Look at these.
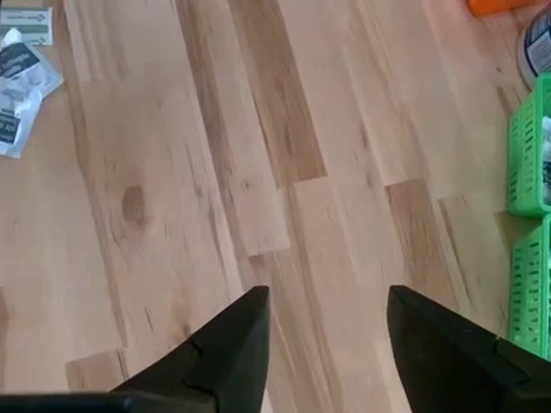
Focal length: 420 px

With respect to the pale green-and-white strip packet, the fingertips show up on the right side of the frame.
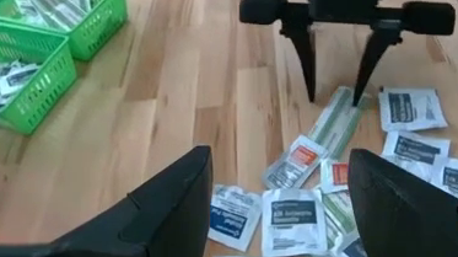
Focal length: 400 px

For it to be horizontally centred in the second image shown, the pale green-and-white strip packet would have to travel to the left.
